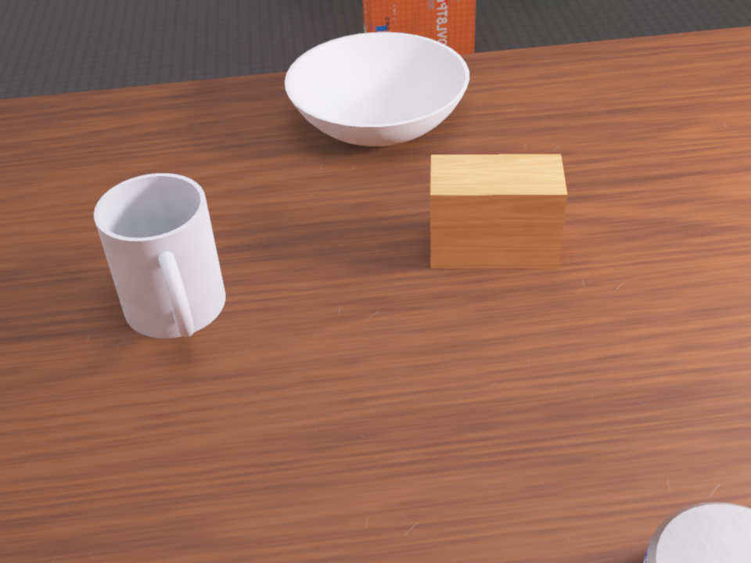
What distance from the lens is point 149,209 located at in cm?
65.5

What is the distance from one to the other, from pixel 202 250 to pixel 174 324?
0.191ft

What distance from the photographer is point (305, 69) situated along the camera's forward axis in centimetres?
83.8

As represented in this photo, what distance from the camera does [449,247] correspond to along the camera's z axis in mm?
673

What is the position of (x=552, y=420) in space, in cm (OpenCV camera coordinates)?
(10.9, 8.6, 57.8)

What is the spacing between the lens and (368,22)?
2.394 meters

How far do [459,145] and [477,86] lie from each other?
9.8cm

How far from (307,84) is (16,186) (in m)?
0.264

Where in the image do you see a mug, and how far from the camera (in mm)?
(161, 254), 595 mm

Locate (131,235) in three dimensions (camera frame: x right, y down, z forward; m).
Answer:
(-0.171, -0.032, 0.659)

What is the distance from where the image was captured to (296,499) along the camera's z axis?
1.782ft

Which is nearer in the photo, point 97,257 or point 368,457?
point 368,457

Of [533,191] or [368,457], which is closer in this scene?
[368,457]

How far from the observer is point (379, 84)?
866 millimetres

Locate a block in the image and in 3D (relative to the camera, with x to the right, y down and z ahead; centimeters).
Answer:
[497, 211], at (8.4, -4.9, 64.9)

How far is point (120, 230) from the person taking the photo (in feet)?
2.123

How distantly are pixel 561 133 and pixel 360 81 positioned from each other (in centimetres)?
19.2

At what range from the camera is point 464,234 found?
664 millimetres

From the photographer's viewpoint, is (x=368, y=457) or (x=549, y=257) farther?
(x=549, y=257)
